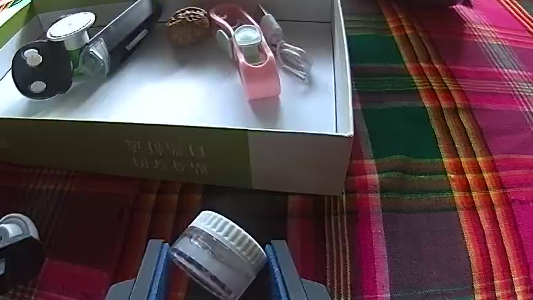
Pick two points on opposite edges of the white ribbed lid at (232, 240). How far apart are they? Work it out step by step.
True span ≈ 2.5 cm
Edges: (199, 214), (263, 265)
Apparent span = sqrt((263 - 199)^2 + (265 - 214)^2) = 82 px
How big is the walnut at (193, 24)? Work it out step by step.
True span ≈ 2.8 cm
Edges: (166, 31), (209, 21)
Apparent span = sqrt((209 - 166)^2 + (31 - 21)^2) = 44 px
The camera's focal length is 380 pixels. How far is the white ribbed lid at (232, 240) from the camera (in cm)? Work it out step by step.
Distance = focal length * true span / apparent span = 380 * 2.5 / 82 = 11.6 cm
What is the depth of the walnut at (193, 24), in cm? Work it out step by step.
Distance = focal length * true span / apparent span = 380 * 2.8 / 44 = 24.2 cm
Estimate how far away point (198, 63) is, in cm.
22.7
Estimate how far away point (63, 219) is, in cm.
16.4
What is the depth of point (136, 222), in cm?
15.8
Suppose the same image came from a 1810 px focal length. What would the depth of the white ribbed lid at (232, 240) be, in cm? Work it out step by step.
Distance = focal length * true span / apparent span = 1810 * 2.5 / 82 = 55.2 cm
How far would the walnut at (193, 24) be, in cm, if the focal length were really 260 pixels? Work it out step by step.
Distance = focal length * true span / apparent span = 260 * 2.8 / 44 = 16.5 cm
